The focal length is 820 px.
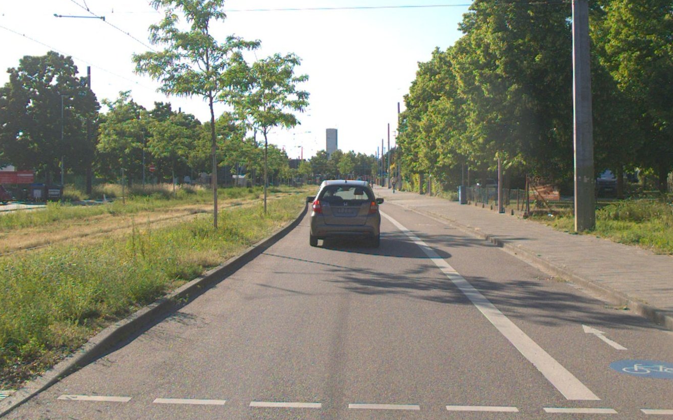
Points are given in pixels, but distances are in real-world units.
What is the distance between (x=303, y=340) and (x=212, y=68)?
12.0 meters

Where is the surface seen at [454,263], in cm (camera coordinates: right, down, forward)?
(234, 100, 1605)

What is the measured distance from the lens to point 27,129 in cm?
6953

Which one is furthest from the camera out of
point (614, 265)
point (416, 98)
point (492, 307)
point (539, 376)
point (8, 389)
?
point (416, 98)

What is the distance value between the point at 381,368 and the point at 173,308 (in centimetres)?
357

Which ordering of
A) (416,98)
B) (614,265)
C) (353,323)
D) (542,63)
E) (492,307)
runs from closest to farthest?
(353,323) → (492,307) → (614,265) → (542,63) → (416,98)

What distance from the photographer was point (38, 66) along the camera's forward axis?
7173cm

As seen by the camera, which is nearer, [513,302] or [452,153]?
[513,302]

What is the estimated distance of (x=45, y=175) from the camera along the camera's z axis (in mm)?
72293

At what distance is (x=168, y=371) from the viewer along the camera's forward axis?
676 centimetres

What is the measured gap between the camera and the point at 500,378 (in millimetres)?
6669

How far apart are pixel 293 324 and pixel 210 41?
1185 centimetres

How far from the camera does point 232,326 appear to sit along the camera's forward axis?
8.87m

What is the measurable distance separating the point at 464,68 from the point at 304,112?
639 centimetres

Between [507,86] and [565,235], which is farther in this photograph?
[507,86]

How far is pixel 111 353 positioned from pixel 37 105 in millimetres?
69092

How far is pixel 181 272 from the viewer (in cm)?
1186

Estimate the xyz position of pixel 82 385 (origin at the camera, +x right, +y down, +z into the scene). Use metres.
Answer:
(-1.89, 1.25, 6.20)

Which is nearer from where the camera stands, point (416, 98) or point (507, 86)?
point (507, 86)

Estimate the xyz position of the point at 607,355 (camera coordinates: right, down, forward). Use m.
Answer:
(2.53, 1.30, 7.61)

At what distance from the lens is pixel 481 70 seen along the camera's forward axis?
1198 inches

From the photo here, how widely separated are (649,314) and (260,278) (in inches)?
235

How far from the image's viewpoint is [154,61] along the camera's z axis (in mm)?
17861
